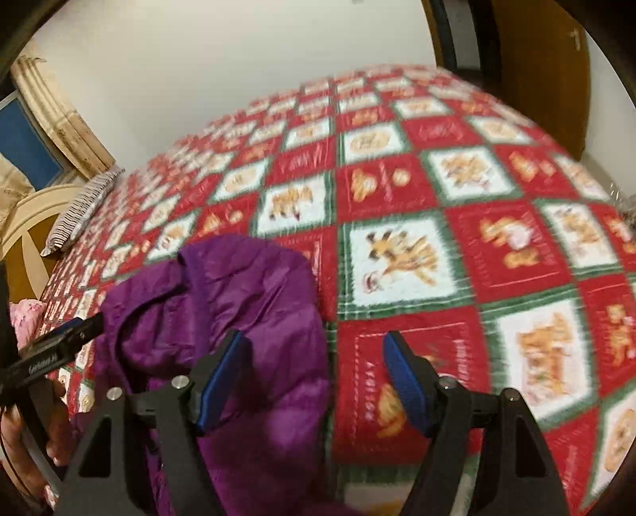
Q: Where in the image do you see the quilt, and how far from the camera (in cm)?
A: 417,179, 23 centimeters
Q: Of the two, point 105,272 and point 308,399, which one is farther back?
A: Point 105,272
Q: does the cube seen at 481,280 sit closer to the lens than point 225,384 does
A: Can't see any cube
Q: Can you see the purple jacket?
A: Yes
